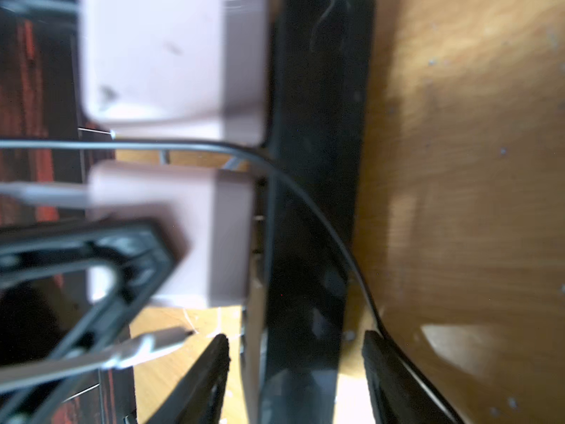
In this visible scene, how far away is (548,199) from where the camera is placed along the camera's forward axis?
64 mm

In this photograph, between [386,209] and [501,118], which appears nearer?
[501,118]

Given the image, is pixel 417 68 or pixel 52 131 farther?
pixel 52 131

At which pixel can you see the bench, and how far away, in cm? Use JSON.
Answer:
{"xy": [497, 183], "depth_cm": 7.1}

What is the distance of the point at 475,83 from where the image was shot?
0.074 m

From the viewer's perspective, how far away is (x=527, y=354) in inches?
2.70

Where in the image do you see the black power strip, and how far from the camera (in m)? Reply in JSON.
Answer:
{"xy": [307, 219], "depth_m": 0.090}

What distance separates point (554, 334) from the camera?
64 mm

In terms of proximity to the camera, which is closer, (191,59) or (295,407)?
(191,59)

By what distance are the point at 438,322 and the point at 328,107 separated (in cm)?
8.3

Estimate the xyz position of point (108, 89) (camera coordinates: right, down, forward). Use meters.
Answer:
(-0.055, -0.036, 0.076)

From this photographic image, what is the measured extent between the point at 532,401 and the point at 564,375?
0.012m

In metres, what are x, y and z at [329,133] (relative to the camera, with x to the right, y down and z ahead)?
(0.018, -0.027, 0.086)

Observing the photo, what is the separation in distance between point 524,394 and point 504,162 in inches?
2.60

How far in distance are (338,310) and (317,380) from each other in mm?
29

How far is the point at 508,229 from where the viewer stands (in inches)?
2.76

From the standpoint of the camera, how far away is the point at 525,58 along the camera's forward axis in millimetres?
65

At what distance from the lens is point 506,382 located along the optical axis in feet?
0.237

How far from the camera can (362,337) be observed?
10.7 cm
